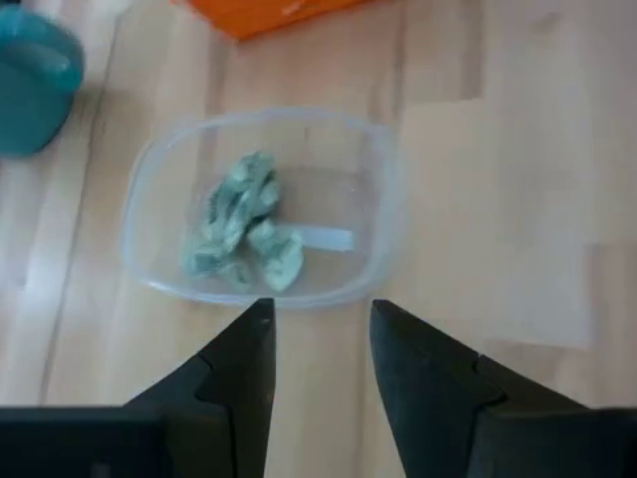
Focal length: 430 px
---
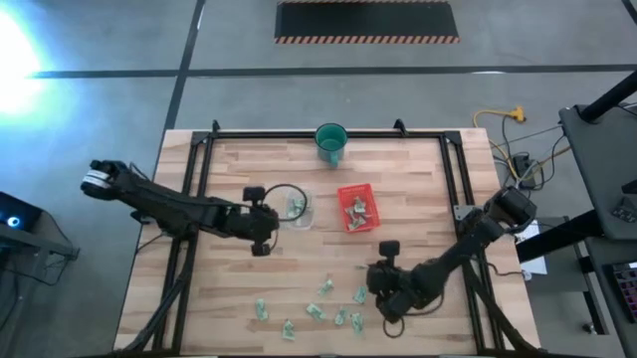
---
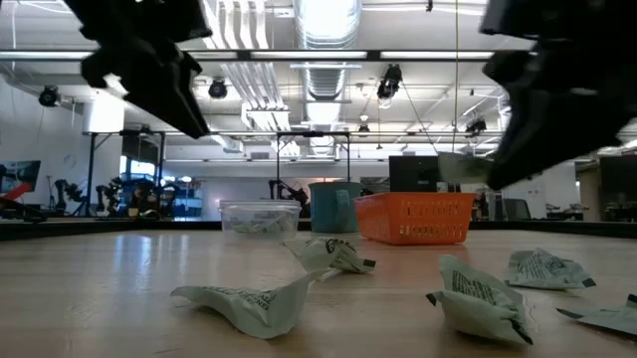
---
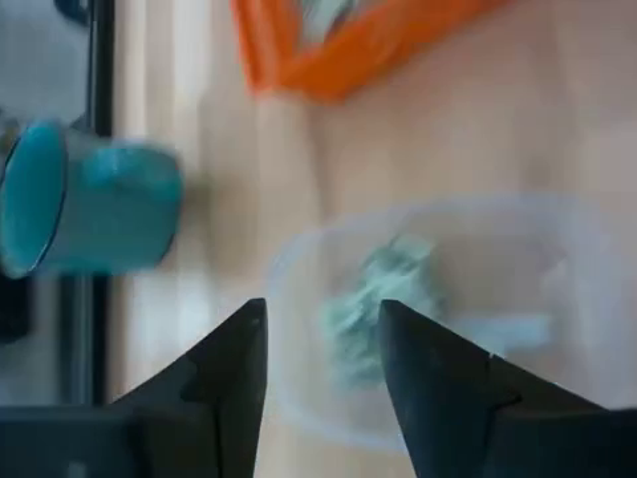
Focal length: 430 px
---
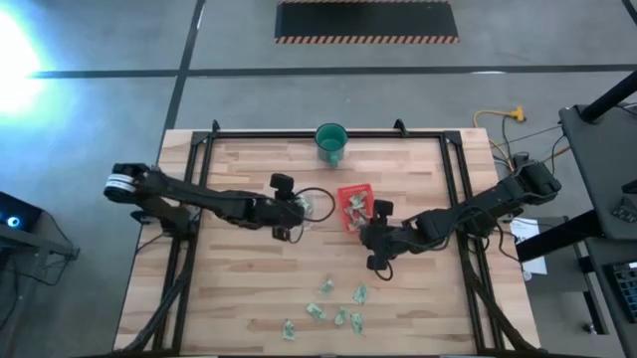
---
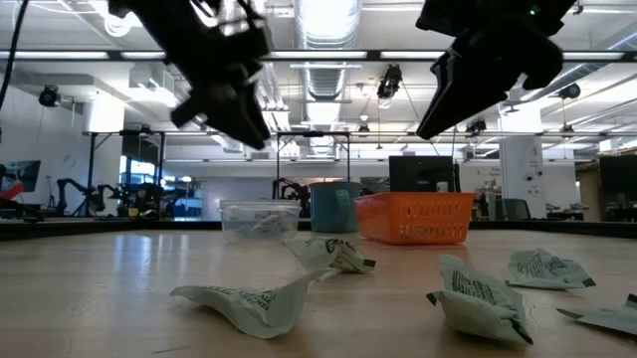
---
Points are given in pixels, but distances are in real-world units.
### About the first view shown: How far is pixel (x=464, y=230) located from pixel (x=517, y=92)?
~8.1 centimetres.

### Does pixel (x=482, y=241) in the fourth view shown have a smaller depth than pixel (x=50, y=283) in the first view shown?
Yes.

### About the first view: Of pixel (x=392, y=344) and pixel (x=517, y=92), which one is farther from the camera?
Pixel (x=517, y=92).

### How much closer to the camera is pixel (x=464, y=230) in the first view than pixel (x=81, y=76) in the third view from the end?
21.9 centimetres.

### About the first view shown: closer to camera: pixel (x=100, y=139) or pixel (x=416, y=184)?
Pixel (x=416, y=184).

